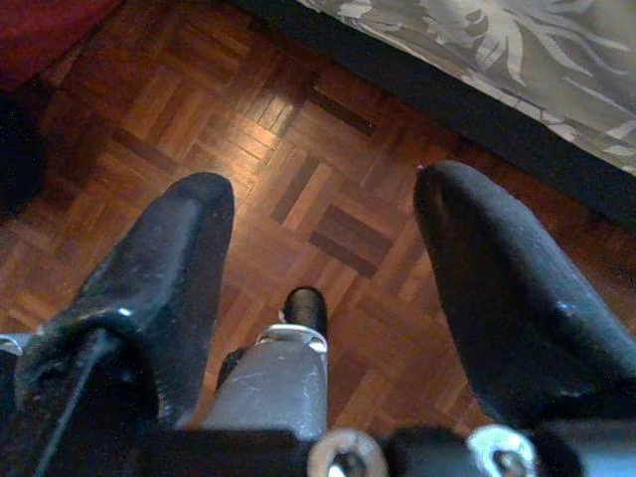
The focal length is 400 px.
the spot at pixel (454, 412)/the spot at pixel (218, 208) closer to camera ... the spot at pixel (218, 208)
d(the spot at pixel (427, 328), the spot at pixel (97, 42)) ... 27.4 inches
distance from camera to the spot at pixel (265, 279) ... 25.1 inches
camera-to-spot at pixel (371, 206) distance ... 25.1 inches
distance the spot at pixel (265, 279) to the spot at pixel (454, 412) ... 14.6 inches
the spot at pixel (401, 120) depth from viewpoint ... 24.4 inches
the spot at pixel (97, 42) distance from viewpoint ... 24.6 inches
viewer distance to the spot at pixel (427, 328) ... 24.9 inches
